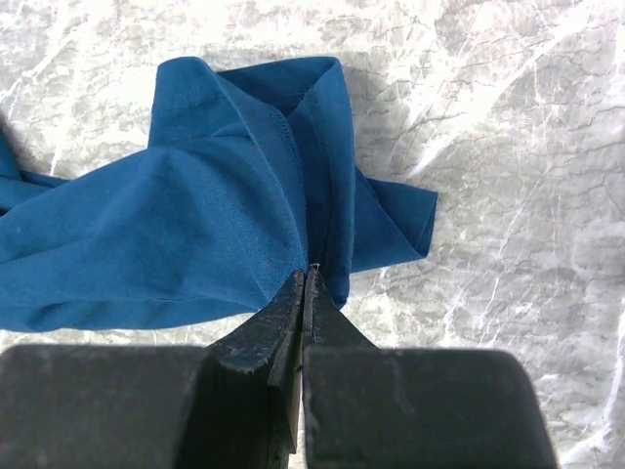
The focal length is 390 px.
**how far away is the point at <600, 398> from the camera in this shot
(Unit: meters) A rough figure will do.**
0.22 meters

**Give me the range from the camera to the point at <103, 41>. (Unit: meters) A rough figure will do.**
0.24 meters

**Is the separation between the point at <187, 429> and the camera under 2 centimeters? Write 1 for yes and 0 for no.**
0

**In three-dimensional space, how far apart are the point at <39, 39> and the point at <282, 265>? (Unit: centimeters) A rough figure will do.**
23 centimeters

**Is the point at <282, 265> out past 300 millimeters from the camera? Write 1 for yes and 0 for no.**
0

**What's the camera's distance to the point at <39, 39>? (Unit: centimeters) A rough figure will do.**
25 centimeters

